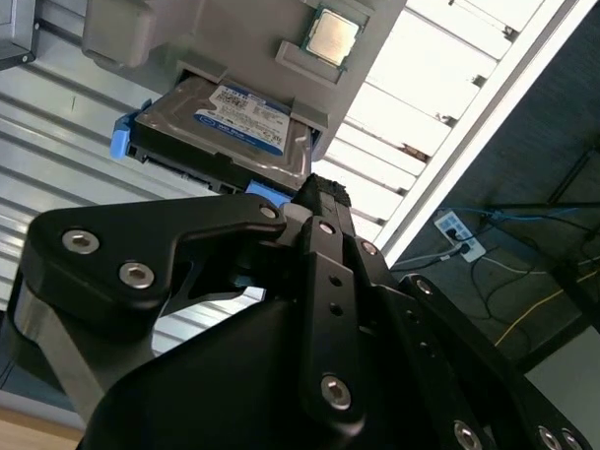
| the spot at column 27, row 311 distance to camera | 7.6 cm. |
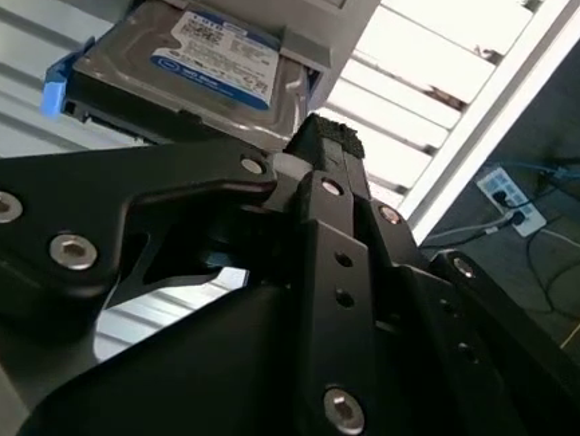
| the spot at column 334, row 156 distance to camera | 15.0 cm. |
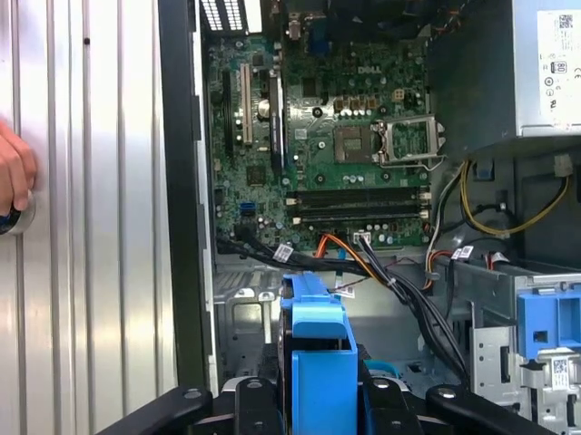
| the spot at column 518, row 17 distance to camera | 27.2 cm. |
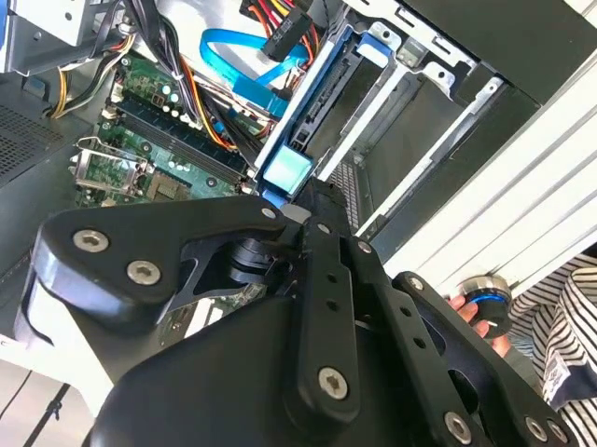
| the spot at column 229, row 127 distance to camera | 30.8 cm. |
